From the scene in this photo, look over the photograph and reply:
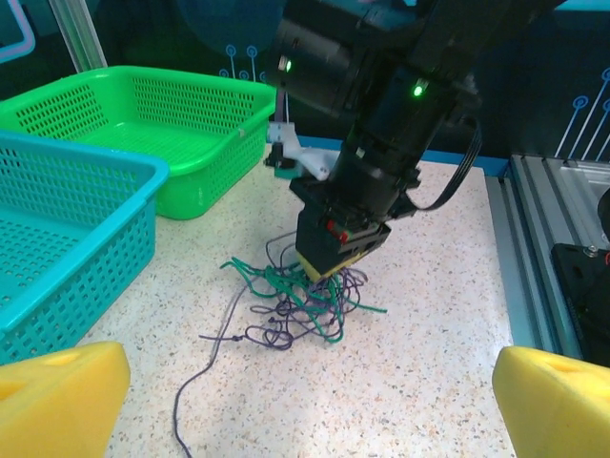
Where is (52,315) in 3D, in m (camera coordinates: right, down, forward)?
(-0.193, 0.066, 0.281)

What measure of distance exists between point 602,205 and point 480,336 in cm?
14.8

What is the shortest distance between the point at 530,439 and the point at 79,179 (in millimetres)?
455

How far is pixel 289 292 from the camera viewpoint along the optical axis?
0.362m

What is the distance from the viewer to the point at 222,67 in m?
0.619

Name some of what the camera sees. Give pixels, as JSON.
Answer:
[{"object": "cables", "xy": [296, 301]}]

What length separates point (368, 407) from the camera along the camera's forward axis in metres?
0.286

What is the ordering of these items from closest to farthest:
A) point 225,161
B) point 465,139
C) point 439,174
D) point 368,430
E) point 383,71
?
point 383,71
point 368,430
point 225,161
point 439,174
point 465,139

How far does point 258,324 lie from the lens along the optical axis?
13.64 inches

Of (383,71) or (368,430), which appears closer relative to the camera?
(383,71)

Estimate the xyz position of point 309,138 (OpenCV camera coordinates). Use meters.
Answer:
(0.008, -0.155, 0.644)

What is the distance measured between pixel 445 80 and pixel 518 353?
0.171 meters

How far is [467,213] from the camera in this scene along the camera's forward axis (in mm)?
466

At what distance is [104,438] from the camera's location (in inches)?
3.39

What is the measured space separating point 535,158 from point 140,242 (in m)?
0.569

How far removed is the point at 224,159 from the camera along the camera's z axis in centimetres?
44.8

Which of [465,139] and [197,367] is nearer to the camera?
[197,367]

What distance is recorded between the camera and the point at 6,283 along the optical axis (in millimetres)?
384
